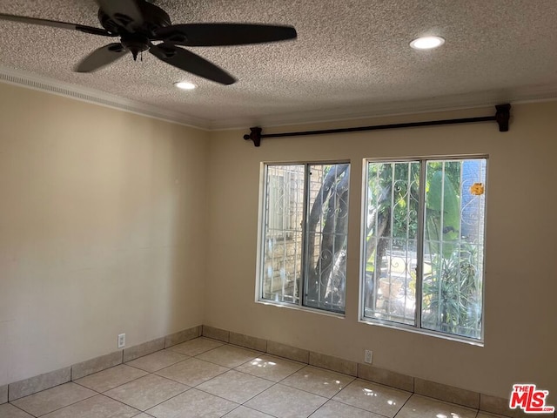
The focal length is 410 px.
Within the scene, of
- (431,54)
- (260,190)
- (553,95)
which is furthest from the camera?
(260,190)

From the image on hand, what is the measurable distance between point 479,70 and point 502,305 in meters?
1.71

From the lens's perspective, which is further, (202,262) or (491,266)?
(202,262)

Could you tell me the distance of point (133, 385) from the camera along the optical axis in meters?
3.35

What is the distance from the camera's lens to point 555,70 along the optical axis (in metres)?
2.59

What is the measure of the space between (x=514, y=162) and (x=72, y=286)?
3622 millimetres

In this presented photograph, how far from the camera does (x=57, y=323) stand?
3297mm

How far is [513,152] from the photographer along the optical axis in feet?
9.98

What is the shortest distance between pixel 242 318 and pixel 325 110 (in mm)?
2323

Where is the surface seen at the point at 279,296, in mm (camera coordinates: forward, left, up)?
(4281, -14, -915)

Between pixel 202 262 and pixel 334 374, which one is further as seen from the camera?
pixel 202 262

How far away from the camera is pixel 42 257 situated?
3.19 metres

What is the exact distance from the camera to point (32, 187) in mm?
3119

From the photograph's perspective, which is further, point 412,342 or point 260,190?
point 260,190

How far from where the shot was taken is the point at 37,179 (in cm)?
315

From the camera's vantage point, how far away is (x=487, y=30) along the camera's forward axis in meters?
2.04

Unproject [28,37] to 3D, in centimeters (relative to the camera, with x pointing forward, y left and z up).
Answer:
(233, 143, 97)

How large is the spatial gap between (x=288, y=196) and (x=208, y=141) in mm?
1183

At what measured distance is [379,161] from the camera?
3682 millimetres

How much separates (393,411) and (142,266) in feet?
8.42

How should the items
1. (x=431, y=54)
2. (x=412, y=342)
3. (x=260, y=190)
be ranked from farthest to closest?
(x=260, y=190)
(x=412, y=342)
(x=431, y=54)

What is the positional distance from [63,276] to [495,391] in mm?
3483

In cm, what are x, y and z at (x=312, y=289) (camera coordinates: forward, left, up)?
(407, -33, -80)
